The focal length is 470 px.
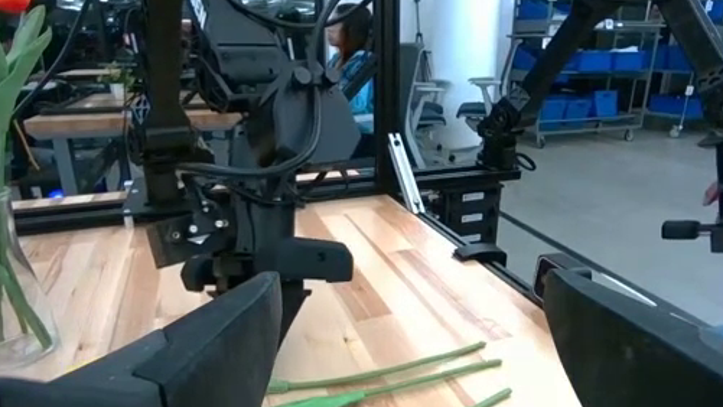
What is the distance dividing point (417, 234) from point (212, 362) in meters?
0.614

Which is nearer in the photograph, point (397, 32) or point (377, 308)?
point (377, 308)

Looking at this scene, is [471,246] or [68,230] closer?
[471,246]

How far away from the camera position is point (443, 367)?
39.5 centimetres

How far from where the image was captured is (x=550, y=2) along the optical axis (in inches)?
175.22

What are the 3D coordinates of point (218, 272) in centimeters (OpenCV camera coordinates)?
(-10.8, 5.2, 35.5)

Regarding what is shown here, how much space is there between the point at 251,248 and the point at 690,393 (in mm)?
313

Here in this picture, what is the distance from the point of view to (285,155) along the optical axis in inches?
13.14

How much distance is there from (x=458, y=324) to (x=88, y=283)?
426 mm

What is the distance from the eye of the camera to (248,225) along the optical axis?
352mm

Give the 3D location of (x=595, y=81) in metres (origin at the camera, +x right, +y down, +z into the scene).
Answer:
(2.387, -1.244, 4.690)

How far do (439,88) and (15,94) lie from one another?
12.376 feet

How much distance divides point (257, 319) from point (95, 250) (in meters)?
0.649

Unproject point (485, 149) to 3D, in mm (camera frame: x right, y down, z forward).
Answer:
(252, -109, 941)

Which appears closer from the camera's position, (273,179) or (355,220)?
(273,179)

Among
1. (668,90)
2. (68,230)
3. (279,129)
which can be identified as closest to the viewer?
(279,129)

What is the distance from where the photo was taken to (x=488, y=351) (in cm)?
41.3

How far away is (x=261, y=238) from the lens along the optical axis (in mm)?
351

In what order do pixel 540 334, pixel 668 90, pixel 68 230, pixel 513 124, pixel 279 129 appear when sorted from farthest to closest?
1. pixel 668 90
2. pixel 513 124
3. pixel 68 230
4. pixel 540 334
5. pixel 279 129

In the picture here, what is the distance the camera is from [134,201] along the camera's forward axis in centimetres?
75.5

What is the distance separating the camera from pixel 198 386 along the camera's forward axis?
0.067 m

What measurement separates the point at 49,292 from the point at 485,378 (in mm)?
483

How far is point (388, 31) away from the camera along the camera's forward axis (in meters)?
0.783
